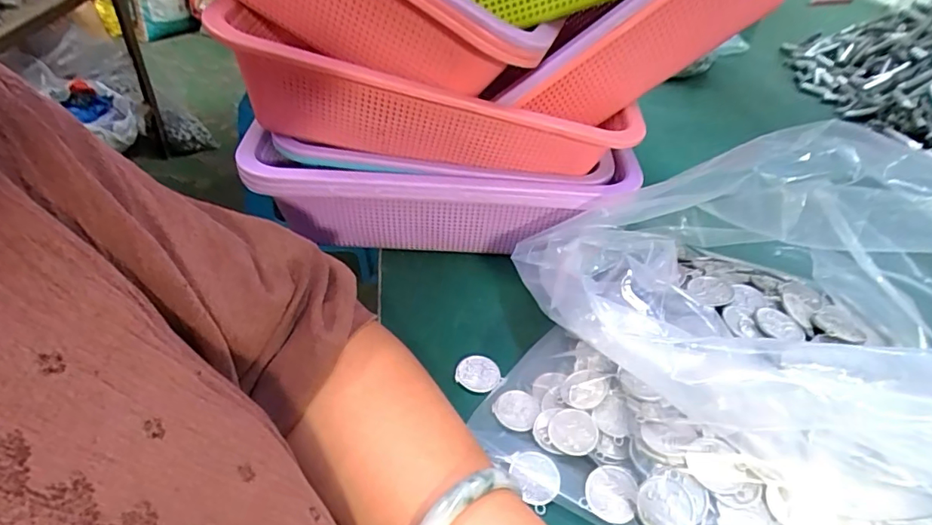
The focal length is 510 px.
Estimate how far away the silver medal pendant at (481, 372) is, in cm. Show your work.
Edge pixels: (454, 378), (503, 378)
Physical span ≈ 3.3 cm
Apparent span = 503 - 454 = 49 px
Depth = focal length · physical span / apparent span = 510 · 3.3 / 49 = 34.3 cm
